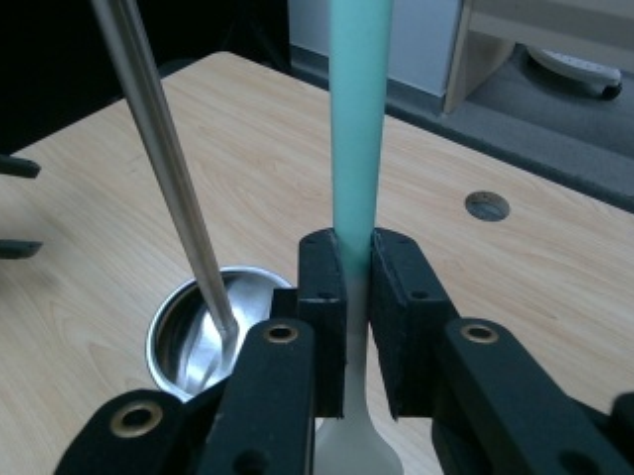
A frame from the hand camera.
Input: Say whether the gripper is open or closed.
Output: The gripper is closed around a handle.
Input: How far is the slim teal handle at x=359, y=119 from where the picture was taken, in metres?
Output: 0.08 m
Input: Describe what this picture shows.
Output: A black gripper holds a utensil with a teal handle above a light wood table, beside a shiny metal bowl with a metal rod reaching into it.
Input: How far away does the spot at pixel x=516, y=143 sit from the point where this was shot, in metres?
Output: 1.53 m
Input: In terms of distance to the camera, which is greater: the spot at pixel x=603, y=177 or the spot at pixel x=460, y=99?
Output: The spot at pixel x=460, y=99
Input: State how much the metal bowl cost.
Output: Can't tell from the photo.
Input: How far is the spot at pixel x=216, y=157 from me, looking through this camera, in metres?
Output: 0.56 m
